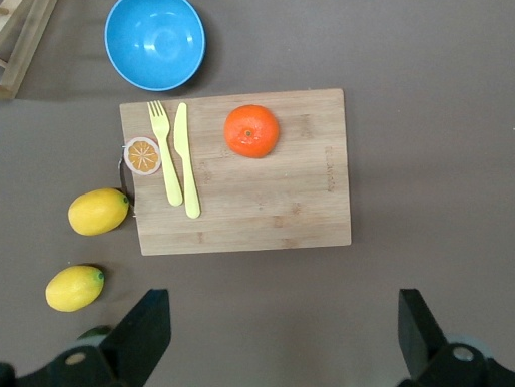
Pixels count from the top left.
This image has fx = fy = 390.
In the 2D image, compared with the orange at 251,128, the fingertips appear lower.
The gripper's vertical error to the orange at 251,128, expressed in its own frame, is 6.0cm up.
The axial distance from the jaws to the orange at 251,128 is 35.7cm.
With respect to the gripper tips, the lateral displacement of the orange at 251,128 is 6.7cm to the left.
